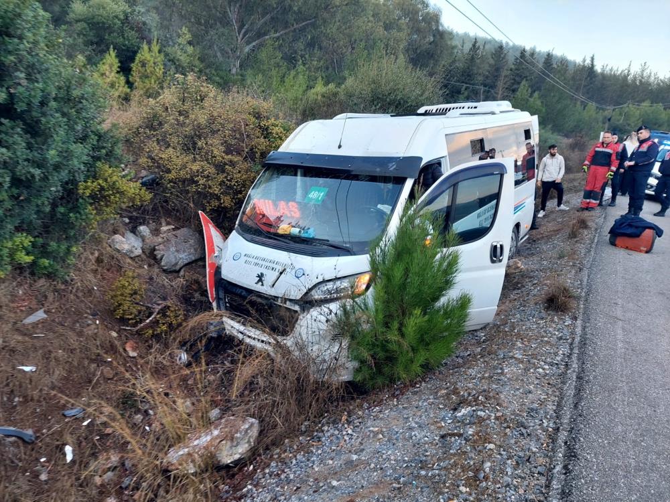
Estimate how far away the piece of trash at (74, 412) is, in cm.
406.4
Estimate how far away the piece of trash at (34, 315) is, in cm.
466.4
